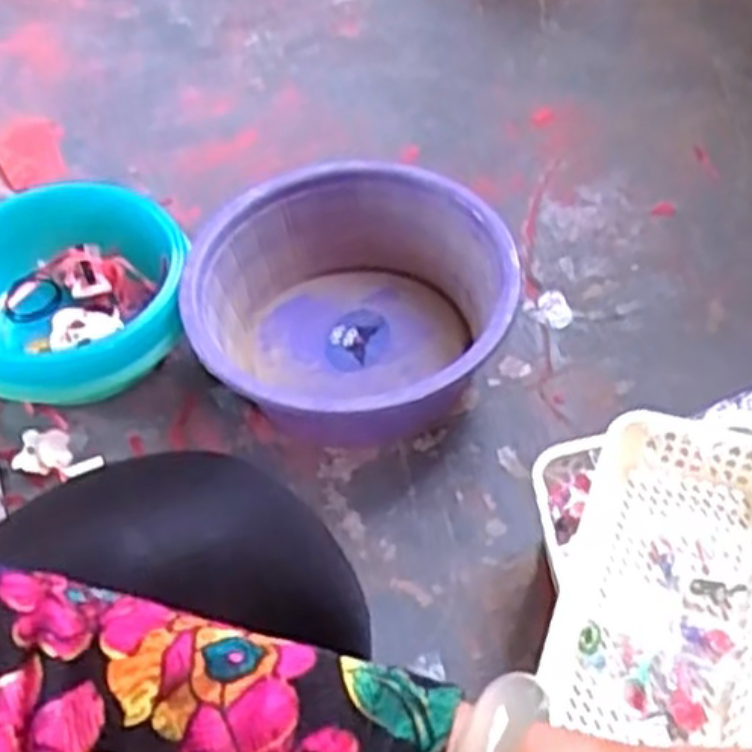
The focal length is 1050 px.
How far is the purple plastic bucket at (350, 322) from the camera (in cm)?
94.5
